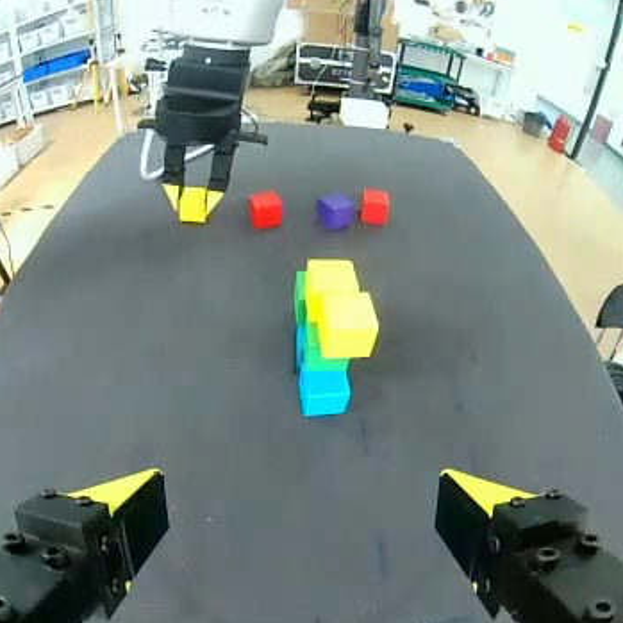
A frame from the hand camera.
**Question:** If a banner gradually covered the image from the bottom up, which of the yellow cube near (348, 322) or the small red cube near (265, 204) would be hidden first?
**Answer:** the yellow cube

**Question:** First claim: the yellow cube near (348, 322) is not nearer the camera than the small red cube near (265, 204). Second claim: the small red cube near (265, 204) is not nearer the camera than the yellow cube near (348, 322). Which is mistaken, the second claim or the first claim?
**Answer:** the first claim

